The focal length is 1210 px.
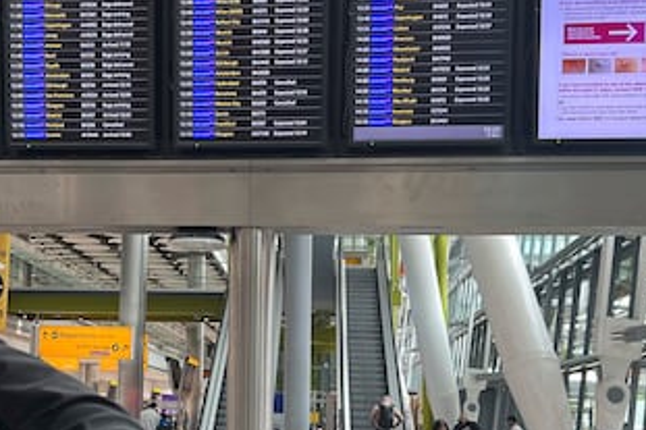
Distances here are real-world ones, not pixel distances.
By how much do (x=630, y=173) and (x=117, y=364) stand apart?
14592 millimetres

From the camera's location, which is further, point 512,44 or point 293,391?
point 293,391

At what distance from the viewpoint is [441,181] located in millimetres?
4301

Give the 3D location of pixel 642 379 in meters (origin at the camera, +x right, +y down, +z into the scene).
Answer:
(6.25, 3.20, 24.32)

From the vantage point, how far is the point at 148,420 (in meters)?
24.4

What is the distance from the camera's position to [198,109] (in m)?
4.39

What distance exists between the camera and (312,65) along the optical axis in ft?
14.3

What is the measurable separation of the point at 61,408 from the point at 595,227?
344cm

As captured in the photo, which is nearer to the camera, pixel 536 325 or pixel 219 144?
pixel 219 144

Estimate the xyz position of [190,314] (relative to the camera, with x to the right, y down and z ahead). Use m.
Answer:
(-4.81, 3.61, 43.81)

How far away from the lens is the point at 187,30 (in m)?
4.40

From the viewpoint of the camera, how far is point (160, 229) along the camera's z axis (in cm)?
446

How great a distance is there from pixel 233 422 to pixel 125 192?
92 cm

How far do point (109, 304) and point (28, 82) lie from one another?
1563 inches

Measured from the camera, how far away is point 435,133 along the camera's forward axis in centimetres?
433

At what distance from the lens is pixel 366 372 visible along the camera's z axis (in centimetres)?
2710

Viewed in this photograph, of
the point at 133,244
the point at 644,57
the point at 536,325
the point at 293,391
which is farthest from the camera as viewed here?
the point at 133,244

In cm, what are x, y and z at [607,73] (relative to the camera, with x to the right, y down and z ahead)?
(100, -50, 431)

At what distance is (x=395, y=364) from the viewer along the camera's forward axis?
2650 cm

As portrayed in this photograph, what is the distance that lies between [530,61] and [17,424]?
3.46 m

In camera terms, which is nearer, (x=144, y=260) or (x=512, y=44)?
(x=512, y=44)

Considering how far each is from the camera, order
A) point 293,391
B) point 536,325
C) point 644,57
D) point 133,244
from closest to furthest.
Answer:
point 644,57
point 536,325
point 293,391
point 133,244

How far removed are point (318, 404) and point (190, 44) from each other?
3390 cm
